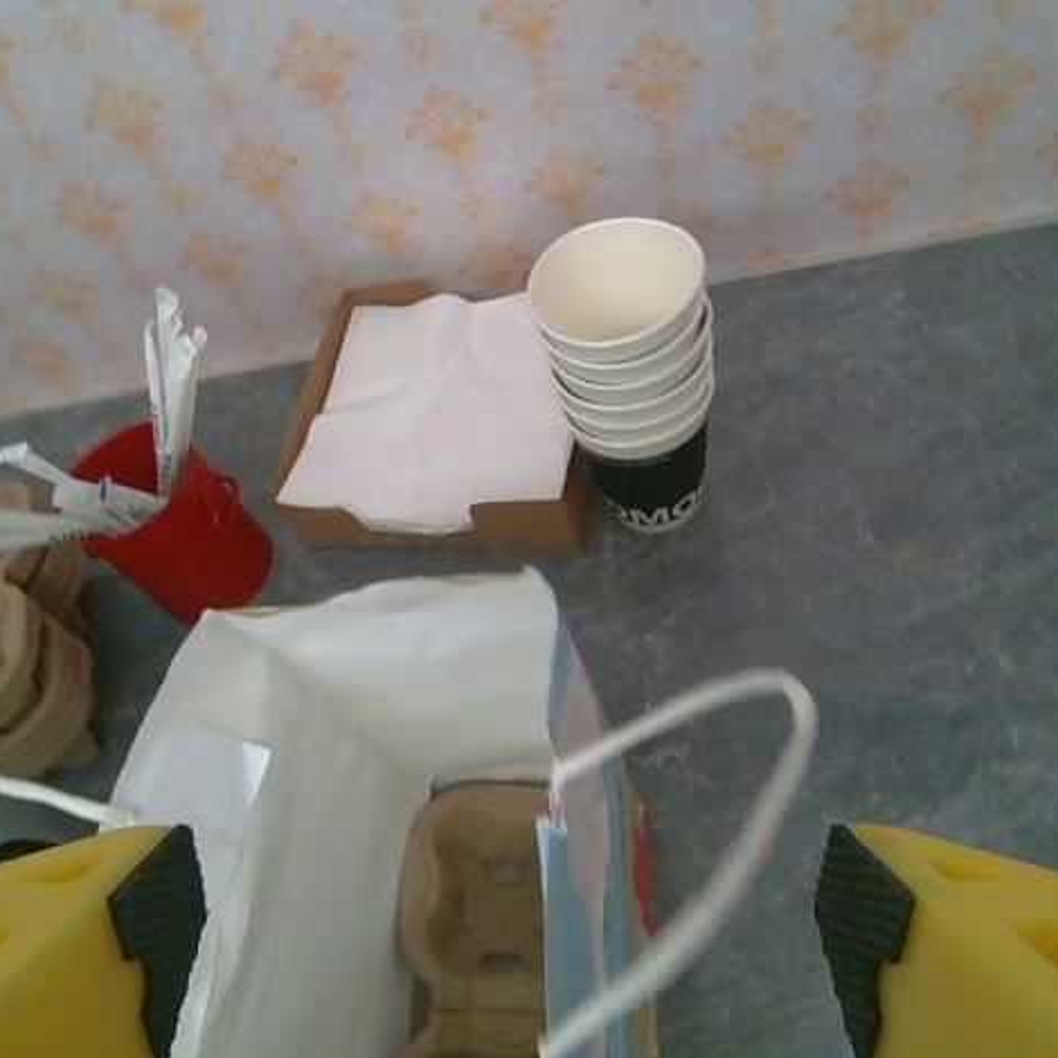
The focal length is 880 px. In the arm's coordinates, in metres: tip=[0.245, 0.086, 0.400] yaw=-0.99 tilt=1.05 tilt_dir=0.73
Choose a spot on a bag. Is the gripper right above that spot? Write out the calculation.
Bag: at (302, 730)
Spot straight below the gripper: (717, 1051)
Error right in the picture ≈ -0.130 m
Error up in the picture ≈ 0.099 m
Picture right, in the arm's axes = (cos(yaw), sin(yaw)) = (cos(-0.99), sin(-0.99)) = (0.549, -0.836)
Picture up, in the arm's axes = (-sin(yaw), cos(yaw)) = (0.836, 0.549)
Move = error right × picture right + error up × picture up = -0.130 × (0.549, -0.836) + 0.099 × (0.836, 0.549) = (0.011, 0.163) m
Target = tip + move = (0.245, 0.086) + (0.011, 0.163) = (0.256, 0.249) m
Length of the move = √(0.011² + 0.163²) = 0.163 m
Lined up (within 0.02 m)? 0.163 ≥ 0.02, so no
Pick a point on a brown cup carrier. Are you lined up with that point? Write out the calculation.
Brown cup carrier: at (473, 917)
Spot straight below the gripper: (717, 1051)
Error right in the picture ≈ -0.109 m
Error up in the picture ≈ 0.057 m
Picture right, in the arm's axes = (cos(yaw), sin(yaw)) = (cos(-0.99), sin(-0.99)) = (0.549, -0.836)
Picture up, in the arm's axes = (-sin(yaw), cos(yaw)) = (0.836, 0.549)
Move = error right × picture right + error up × picture up = -0.109 × (0.549, -0.836) + 0.057 × (0.836, 0.549) = (-0.012, 0.122) m
Target = tip + move = (0.245, 0.086) + (-0.012, 0.122) = (0.233, 0.208) m
Length of the move = √((-0.012)² + 0.122²) = 0.123 m
Lined up (within 0.02 m)? 0.123 ≥ 0.02, so no
